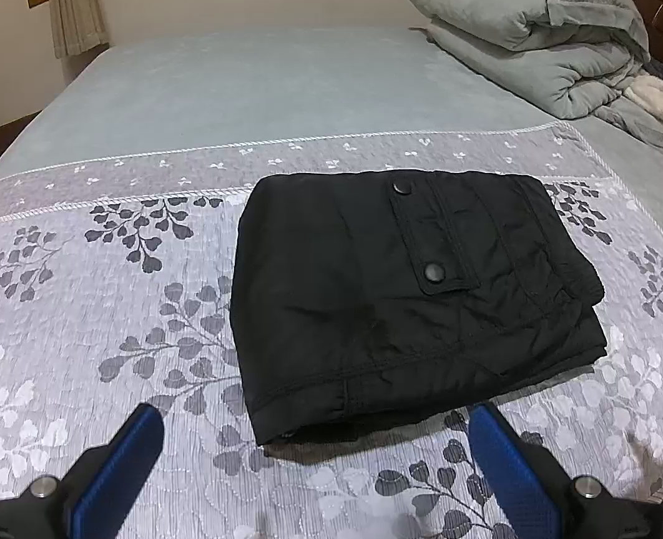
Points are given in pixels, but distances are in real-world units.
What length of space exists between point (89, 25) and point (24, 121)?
0.845 m

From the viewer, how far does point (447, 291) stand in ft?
0.953

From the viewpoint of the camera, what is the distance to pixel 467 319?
265 millimetres

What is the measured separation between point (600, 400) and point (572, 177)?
0.436 m

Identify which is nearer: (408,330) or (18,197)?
(408,330)

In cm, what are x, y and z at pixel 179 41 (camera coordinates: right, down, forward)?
(-52.6, -82.8, 111.5)

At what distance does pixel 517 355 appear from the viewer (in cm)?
24.4

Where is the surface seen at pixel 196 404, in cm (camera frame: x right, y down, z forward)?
(-10.7, 10.6, 27.7)

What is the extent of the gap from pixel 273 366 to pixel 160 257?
0.804 ft

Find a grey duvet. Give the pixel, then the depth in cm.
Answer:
(533,25), 73.1 cm

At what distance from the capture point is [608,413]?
277mm

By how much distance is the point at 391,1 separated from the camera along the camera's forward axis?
1.604m

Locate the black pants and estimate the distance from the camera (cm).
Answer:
(408, 300), 27.9 cm

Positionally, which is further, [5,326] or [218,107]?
[218,107]

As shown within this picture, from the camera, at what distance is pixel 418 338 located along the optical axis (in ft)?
0.816

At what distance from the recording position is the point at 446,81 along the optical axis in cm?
86.7

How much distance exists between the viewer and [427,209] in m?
0.324

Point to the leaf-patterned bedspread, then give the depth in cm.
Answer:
(34, 362), 28.4 cm

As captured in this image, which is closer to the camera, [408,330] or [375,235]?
[408,330]

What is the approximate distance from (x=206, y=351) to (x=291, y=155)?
14.42 inches
